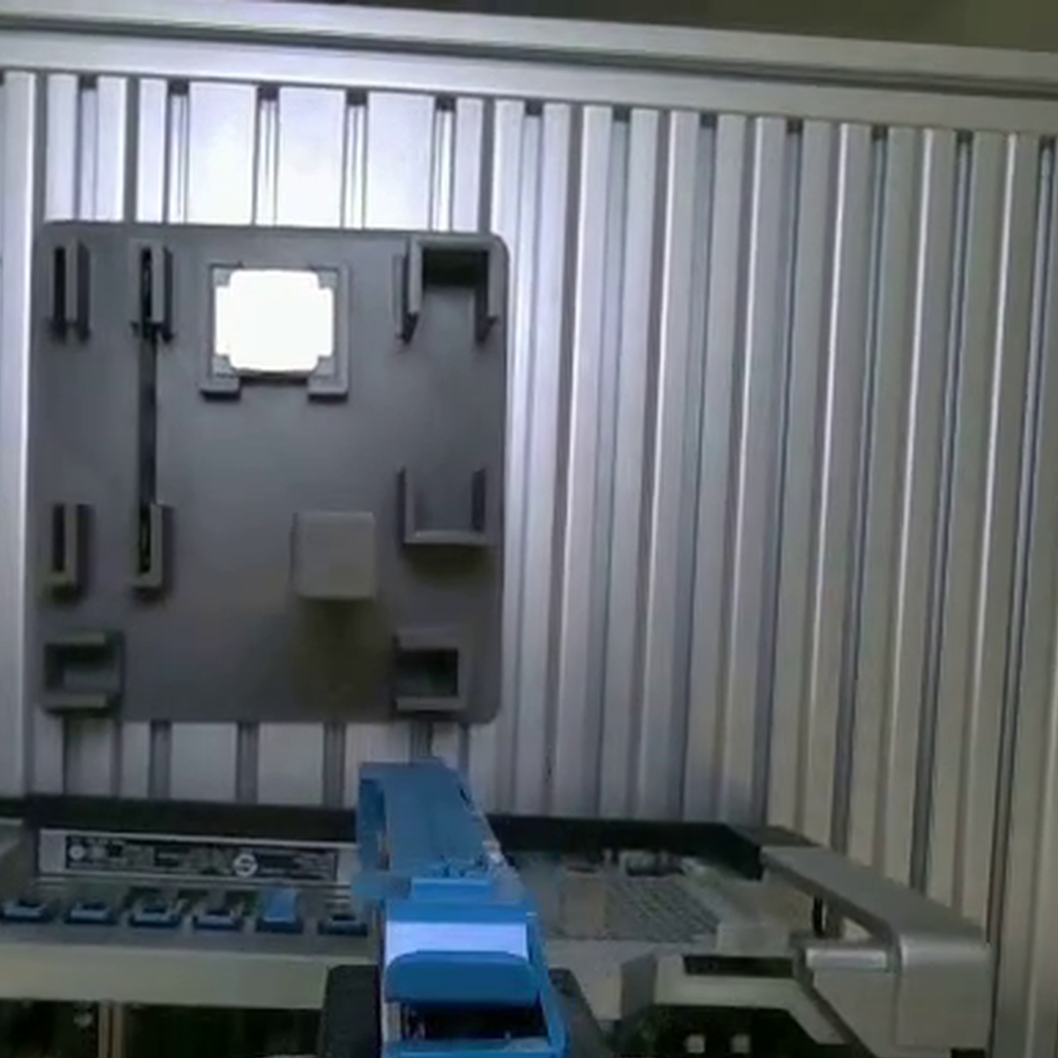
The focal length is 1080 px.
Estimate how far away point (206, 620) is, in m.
0.48
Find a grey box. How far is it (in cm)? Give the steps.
Position in the image: (267, 491)
Endpoints: (261, 719), (272, 232)
Size in the image = sqrt((272 - 261)^2 + (719 - 232)^2) = 487 px
Real size: about 21.3 cm
Distance from the camera = focal length * real size / size in the image = 1080 * 21.3 / 487 = 47.2 cm
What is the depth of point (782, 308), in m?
0.49
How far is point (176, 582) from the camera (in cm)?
47.6
